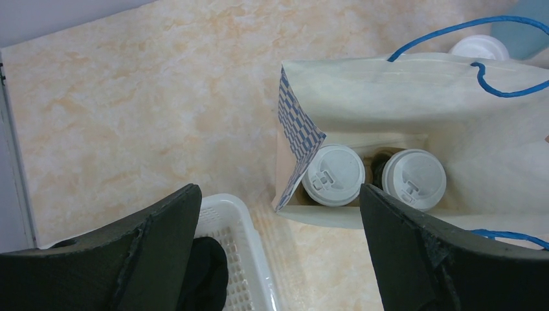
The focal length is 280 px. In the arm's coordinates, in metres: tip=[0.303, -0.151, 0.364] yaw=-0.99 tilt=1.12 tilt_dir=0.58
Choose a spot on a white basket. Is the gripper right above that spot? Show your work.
White basket: pixel (225, 225)
Spot straight below the gripper: (277, 216)
Gap right in the picture ≈ -0.087 m
Gap up in the picture ≈ -0.014 m
Picture right, in the arm's axes = (cos(yaw), sin(yaw)) = (cos(-0.99), sin(-0.99)) = (0.549, -0.836)
Picture up, in the arm's axes = (-sin(yaw), cos(yaw)) = (0.836, 0.549)
Move = gap right × picture right + gap up × picture up = -0.087 × (0.549, -0.836) + (-0.014) × (0.836, 0.549) = (-0.059, 0.065) m
Target = tip + move = (0.303, -0.151) + (-0.059, 0.065) = (0.244, -0.086) m
Length of the move = √((-0.059)² + 0.065²) = 0.088 m
Lined up (within 0.02 m)? 0.088 ≥ 0.02, so no
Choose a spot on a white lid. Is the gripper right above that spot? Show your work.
White lid: pixel (334, 177)
Spot straight below the gripper: (277, 216)
Gap right in the picture ≈ 0.078 m
Gap up in the picture ≈ 0.049 m
Picture right, in the arm's axes = (cos(yaw), sin(yaw)) = (cos(-0.99), sin(-0.99)) = (0.549, -0.836)
Picture up, in the arm's axes = (-sin(yaw), cos(yaw)) = (0.836, 0.549)
Move = gap right × picture right + gap up × picture up = 0.078 × (0.549, -0.836) + 0.049 × (0.836, 0.549) = (0.084, -0.038) m
Target = tip + move = (0.303, -0.151) + (0.084, -0.038) = (0.387, -0.189) m
Length of the move = √(0.084² + (-0.038)²) = 0.092 m
Lined up (within 0.02 m)? 0.092 ≥ 0.02, so no
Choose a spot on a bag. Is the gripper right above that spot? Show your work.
Bag: pixel (412, 100)
Spot straight below the gripper: (277, 216)
Gap right in the picture ≈ 0.157 m
Gap up in the picture ≈ 0.125 m
Picture right, in the arm's axes = (cos(yaw), sin(yaw)) = (cos(-0.99), sin(-0.99)) = (0.549, -0.836)
Picture up, in the arm's axes = (-sin(yaw), cos(yaw)) = (0.836, 0.549)
Move = gap right × picture right + gap up × picture up = 0.157 × (0.549, -0.836) + 0.125 × (0.836, 0.549) = (0.191, -0.063) m
Target = tip + move = (0.303, -0.151) + (0.191, -0.063) = (0.494, -0.214) m
Length of the move = √(0.191² + (-0.063)²) = 0.201 m
Lined up (within 0.02 m)? 0.201 ≥ 0.02, so no
